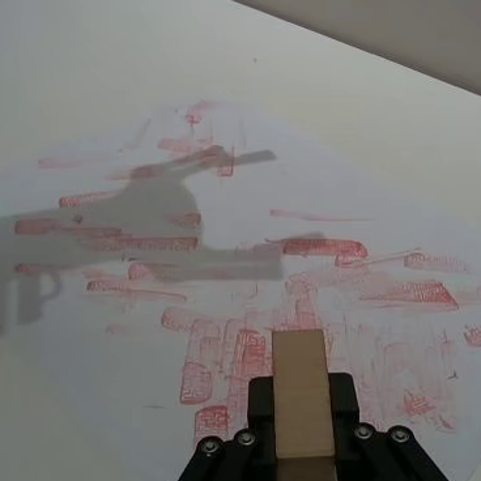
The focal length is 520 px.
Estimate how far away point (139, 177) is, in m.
0.29
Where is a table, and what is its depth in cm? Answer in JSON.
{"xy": [29, 52], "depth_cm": 41.2}
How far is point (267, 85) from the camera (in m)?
0.38
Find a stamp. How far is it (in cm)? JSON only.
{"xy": [301, 371], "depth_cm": 15.7}
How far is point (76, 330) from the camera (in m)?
0.21
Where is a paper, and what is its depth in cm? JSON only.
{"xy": [301, 182], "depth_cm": 29.5}
